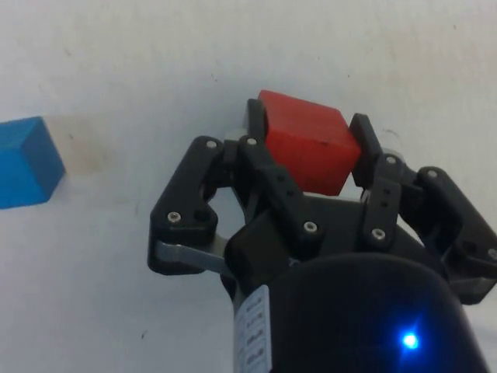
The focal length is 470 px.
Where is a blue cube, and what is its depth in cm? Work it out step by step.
Position in the image: (27, 162)
Opposite edges: (32, 117), (32, 204)
Apparent size = 204 - 117 = 87 px
Real size ≈ 6.7 cm
Depth = focal length × real size / apparent size = 470 × 6.7 / 87 = 36.2 cm
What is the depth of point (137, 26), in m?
0.33
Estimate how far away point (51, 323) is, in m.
0.51
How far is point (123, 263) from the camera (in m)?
0.46
